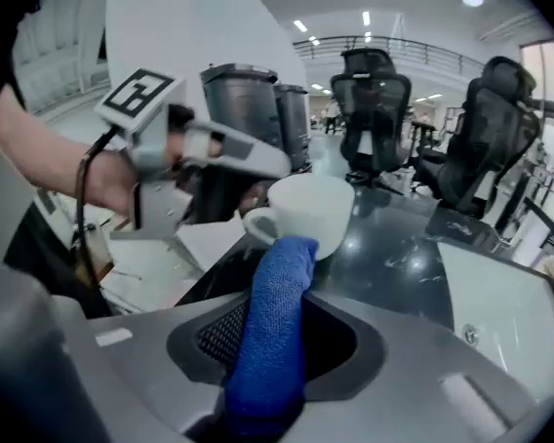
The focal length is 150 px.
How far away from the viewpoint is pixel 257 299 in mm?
91

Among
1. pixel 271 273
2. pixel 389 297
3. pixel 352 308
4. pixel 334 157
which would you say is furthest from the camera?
pixel 334 157

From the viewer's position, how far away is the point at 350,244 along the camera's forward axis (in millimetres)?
181

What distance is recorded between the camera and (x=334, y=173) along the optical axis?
68.83 inches

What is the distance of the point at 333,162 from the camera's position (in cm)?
205.9

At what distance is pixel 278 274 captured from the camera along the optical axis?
97mm

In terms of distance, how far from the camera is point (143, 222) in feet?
0.332

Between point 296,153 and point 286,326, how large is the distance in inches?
63.64

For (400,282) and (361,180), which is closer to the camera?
(400,282)

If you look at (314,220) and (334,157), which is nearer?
(314,220)

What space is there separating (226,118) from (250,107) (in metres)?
0.163

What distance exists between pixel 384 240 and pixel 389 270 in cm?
5.0

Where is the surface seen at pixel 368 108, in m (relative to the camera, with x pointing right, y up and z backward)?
(0.562, 0.703, -0.688)

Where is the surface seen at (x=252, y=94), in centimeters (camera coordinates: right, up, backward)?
(-14.9, 74.2, -69.4)

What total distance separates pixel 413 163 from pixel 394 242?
108.0cm

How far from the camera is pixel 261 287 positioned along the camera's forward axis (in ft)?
0.309

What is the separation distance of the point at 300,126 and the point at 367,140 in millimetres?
860

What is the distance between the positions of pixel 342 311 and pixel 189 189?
163mm

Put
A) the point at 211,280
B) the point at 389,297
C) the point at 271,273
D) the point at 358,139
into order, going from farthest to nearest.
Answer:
the point at 358,139 → the point at 211,280 → the point at 389,297 → the point at 271,273

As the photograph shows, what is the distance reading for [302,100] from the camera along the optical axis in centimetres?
133.4

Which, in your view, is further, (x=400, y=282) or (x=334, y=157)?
(x=334, y=157)

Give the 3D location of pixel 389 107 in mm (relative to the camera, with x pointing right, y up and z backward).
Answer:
(647, 661, -591)

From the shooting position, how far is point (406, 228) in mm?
184
